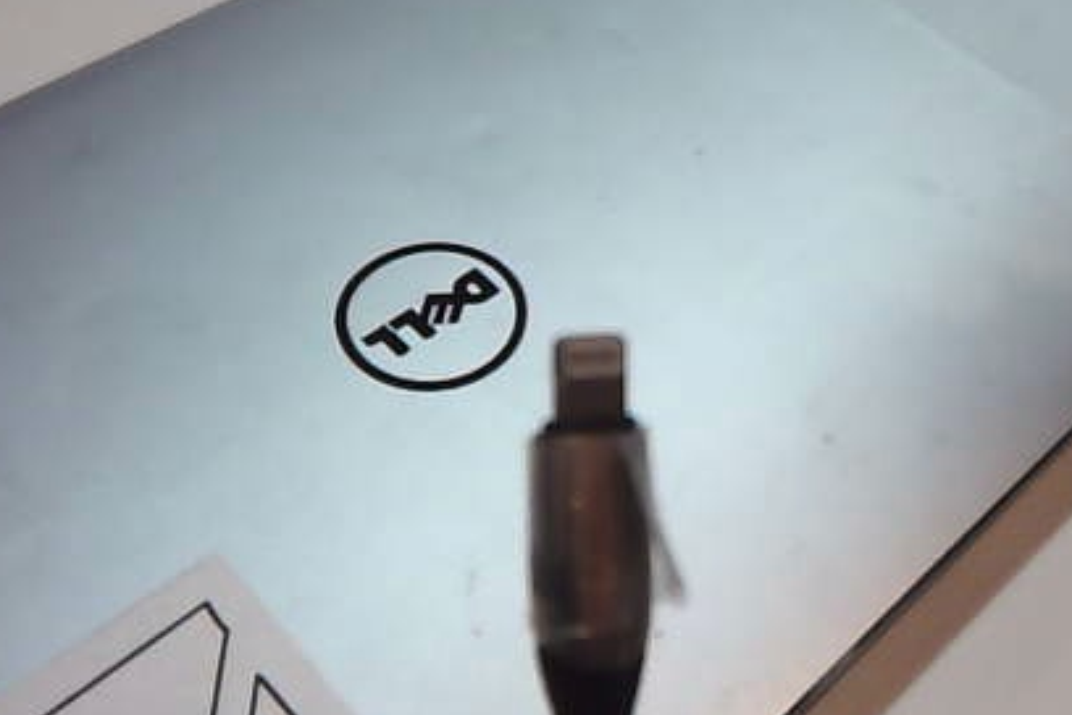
Q: What's the actual width across the Dell logo at column 432, row 314?
A: 3.9 centimeters.
Q: how far away is the silver laptop at column 227, row 295 from the camera in this shot
A: 25.5 centimeters.
Q: How far from the camera would you say the Dell logo at column 432, row 314 is?
A: 25.7 centimeters.
